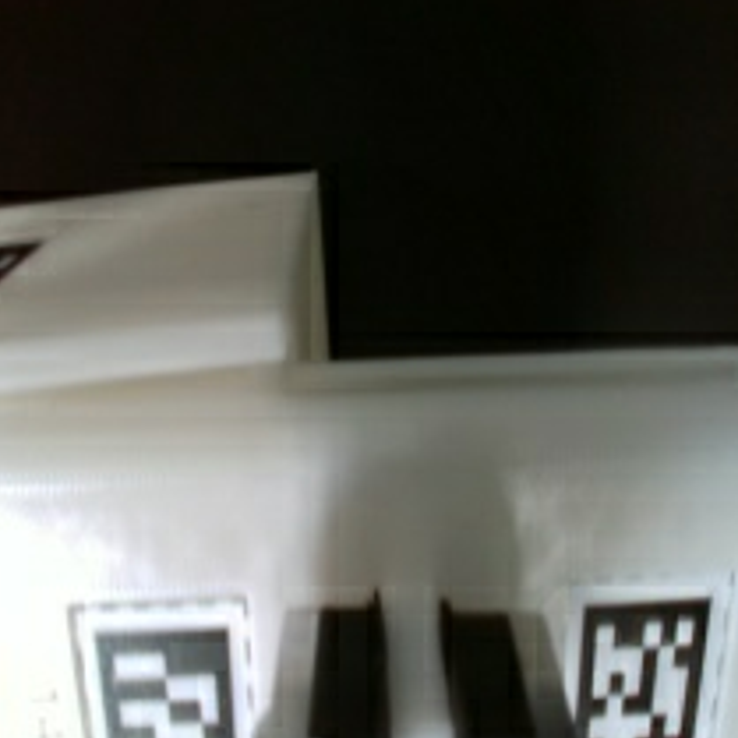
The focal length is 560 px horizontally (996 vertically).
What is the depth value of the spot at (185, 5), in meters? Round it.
0.12
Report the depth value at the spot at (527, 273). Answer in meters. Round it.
0.13
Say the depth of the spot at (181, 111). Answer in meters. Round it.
0.13
